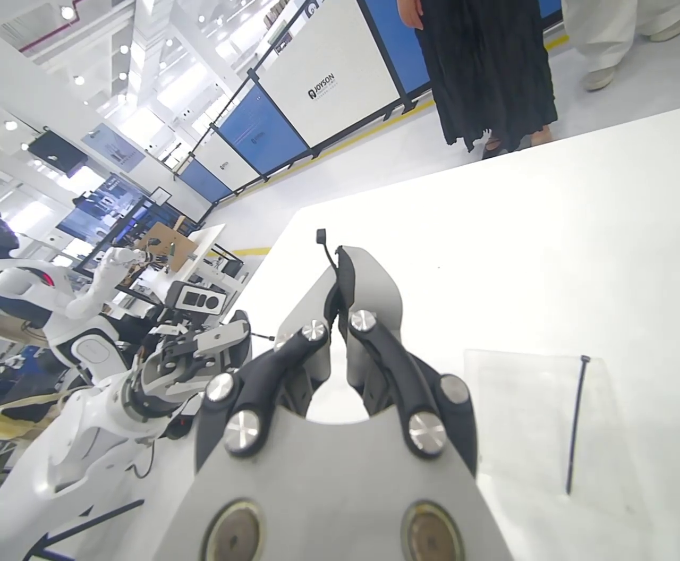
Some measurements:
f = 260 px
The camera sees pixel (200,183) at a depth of 4.37 m.
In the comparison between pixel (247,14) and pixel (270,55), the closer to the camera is pixel (270,55).
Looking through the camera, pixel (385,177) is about 1.81 m away.
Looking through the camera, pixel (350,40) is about 1.92 m away.
